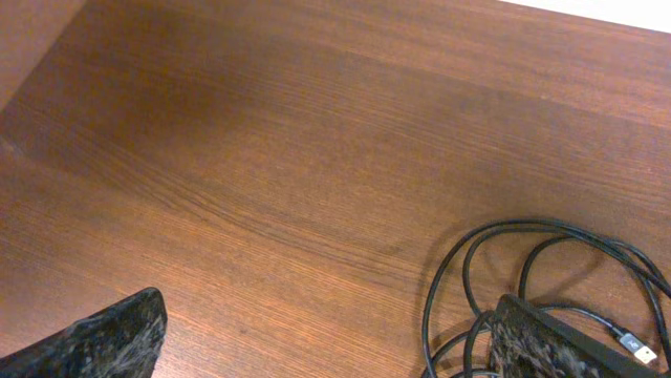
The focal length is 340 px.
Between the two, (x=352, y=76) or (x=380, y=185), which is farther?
(x=352, y=76)

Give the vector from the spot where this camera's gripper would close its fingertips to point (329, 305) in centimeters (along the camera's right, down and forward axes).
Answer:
(-0.6, 8.4, 25.3)

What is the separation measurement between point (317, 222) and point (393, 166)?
0.11 meters

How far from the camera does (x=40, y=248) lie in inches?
15.38

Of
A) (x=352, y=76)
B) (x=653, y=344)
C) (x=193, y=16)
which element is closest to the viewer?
(x=653, y=344)

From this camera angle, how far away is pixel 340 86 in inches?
17.40

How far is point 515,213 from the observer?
369 mm

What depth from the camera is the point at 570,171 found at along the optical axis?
1.249ft

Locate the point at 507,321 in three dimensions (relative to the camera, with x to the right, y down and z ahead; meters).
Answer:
(0.046, 0.035, 0.090)

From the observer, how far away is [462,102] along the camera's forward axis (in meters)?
0.42

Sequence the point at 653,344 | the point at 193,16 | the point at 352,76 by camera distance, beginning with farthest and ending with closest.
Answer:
the point at 193,16, the point at 352,76, the point at 653,344

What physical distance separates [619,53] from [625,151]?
0.14m

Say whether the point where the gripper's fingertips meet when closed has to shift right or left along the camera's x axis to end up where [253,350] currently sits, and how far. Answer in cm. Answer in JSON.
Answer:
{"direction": "left", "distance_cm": 8.2}

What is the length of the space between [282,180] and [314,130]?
7.4 centimetres

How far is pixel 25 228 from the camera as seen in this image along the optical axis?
40.0 centimetres

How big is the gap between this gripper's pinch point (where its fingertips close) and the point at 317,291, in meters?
0.27

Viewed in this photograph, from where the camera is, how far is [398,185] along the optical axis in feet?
1.28

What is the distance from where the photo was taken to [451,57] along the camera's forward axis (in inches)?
17.58

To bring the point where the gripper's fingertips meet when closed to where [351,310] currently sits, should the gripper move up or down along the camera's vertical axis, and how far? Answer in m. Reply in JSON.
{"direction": "down", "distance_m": 0.088}

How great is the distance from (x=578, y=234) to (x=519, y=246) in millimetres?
62

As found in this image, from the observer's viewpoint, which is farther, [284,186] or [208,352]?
[284,186]

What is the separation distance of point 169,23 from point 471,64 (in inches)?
17.19

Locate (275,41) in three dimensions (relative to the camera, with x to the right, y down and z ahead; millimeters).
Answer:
(-85, -208, 477)

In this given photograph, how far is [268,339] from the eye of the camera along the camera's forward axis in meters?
0.34

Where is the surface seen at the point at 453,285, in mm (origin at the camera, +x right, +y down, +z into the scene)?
(120, 97, 347)

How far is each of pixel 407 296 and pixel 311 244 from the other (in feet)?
0.37
